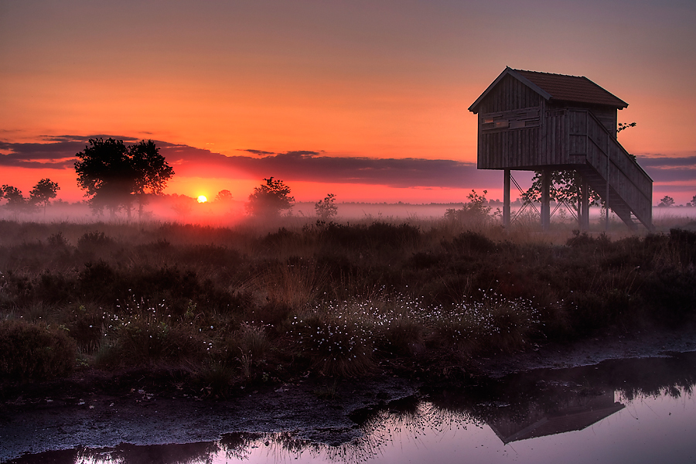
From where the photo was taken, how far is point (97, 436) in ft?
19.2

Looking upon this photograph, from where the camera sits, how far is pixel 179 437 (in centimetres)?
588

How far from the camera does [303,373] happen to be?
7.86 metres

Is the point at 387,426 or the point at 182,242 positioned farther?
the point at 182,242

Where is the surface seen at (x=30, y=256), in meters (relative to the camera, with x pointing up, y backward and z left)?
(-0.73, -16.08, 9.48)

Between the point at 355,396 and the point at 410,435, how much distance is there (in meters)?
1.26

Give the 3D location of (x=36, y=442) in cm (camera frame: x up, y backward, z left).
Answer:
(-223, -570, 330)

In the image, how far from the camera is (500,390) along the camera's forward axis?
7488 mm

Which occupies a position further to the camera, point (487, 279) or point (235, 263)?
point (235, 263)

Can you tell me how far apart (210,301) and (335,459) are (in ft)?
17.0

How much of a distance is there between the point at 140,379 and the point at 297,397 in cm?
221

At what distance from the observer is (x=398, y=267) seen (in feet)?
42.1

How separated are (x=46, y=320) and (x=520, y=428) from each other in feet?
25.9

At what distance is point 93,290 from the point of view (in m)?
10.5

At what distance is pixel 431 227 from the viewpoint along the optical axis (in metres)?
20.3

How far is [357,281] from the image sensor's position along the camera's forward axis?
11.7 m

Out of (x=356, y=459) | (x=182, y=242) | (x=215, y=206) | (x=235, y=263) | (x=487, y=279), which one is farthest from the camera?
(x=215, y=206)

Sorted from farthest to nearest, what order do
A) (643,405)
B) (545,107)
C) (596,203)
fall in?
(596,203) > (545,107) > (643,405)

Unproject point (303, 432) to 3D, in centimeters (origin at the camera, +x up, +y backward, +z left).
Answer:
(-225, -604, 50)

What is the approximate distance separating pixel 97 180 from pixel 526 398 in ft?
123

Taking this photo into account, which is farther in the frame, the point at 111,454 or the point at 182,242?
the point at 182,242

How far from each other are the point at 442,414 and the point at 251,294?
509 cm

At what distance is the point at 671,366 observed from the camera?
856cm
